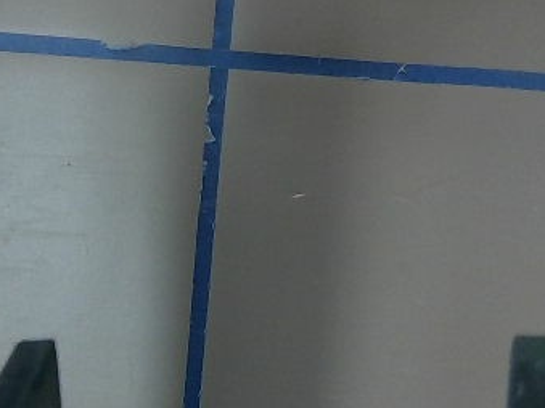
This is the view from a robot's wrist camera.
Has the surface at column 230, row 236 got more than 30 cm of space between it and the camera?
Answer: yes
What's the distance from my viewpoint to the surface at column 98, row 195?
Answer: 41.3 cm
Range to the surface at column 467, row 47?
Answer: 41.7 cm
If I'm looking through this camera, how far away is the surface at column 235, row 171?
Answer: 42.0 cm
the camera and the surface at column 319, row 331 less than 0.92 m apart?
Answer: yes
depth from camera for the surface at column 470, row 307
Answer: 46.0 cm
